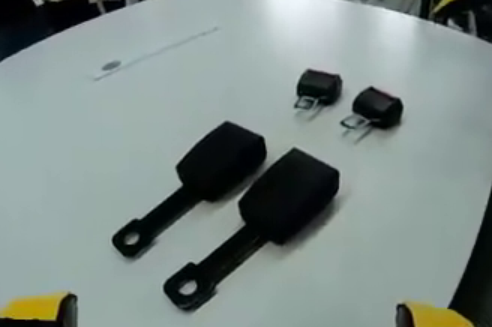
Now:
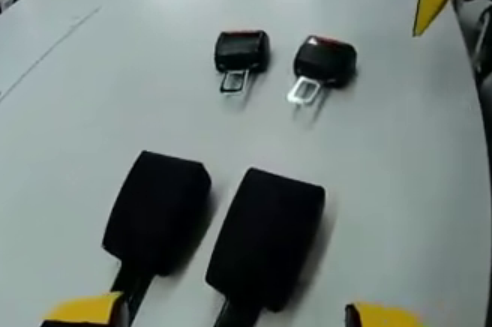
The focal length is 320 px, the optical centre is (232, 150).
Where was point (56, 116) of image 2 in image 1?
[166, 90]
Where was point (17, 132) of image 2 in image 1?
[130, 92]
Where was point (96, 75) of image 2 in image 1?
[205, 73]
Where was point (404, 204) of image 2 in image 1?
[400, 213]
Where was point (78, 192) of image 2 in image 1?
[167, 140]
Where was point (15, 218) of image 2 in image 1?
[110, 143]
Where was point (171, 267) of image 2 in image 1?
[217, 197]
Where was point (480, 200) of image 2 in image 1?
[467, 232]
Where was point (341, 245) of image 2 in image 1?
[342, 222]
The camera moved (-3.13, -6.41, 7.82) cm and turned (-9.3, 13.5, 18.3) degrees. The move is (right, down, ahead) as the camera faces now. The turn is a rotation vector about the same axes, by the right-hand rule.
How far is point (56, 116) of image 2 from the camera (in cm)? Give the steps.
Same point in image 1: (166, 90)
Lens distortion: too large to triangulate
Depth by eye ≈ 30.8 cm
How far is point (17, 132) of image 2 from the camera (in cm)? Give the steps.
Same point in image 1: (130, 92)
Lens distortion: too large to triangulate
Depth by eye ≈ 30.4 cm
